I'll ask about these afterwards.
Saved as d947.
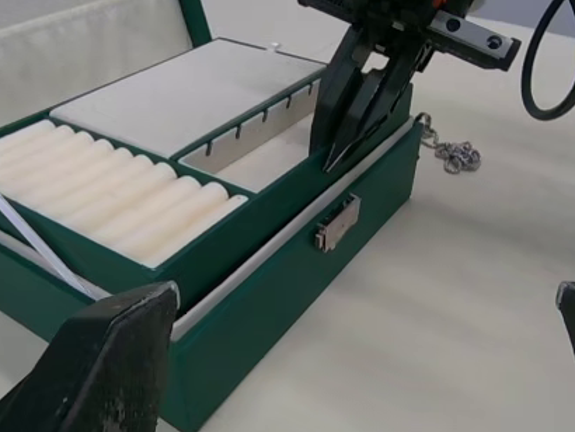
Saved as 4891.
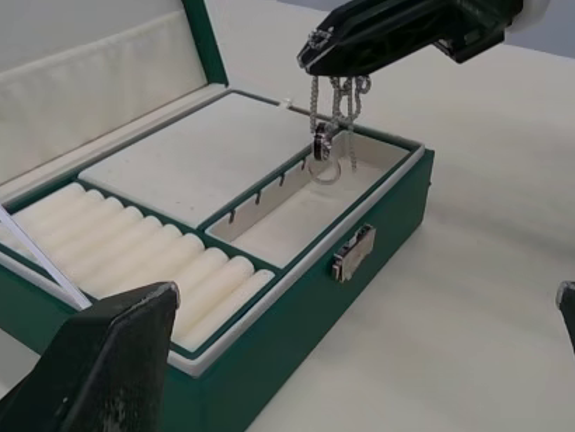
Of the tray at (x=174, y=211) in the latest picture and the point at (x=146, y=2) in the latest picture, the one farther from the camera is the point at (x=146, y=2) in the latest picture.
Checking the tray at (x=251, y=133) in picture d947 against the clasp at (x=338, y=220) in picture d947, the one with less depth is the clasp.
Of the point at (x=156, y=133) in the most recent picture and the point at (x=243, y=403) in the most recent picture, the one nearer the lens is the point at (x=243, y=403) in the most recent picture.
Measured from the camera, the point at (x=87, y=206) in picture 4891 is 0.292 meters away.
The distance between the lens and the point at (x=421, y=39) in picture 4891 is 0.262 meters.
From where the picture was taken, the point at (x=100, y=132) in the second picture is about 0.351 meters away.
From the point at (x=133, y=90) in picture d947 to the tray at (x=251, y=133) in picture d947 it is 0.074 meters.
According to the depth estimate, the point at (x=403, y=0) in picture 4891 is 0.255 meters from the camera.
